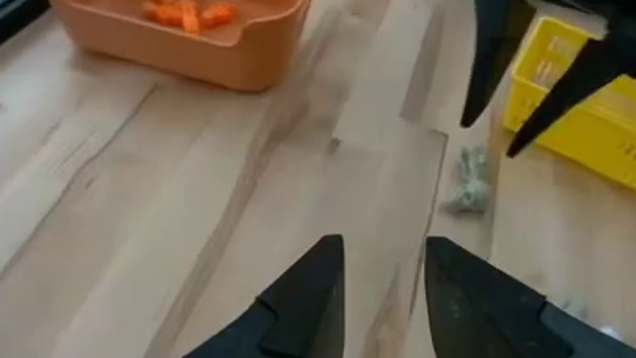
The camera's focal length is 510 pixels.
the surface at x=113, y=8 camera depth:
44.8cm
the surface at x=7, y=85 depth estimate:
38.1cm
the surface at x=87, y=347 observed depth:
26.8cm
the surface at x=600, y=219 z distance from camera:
36.9cm
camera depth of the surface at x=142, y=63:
40.2cm
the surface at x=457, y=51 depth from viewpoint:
48.4cm
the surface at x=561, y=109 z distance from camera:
23.8cm
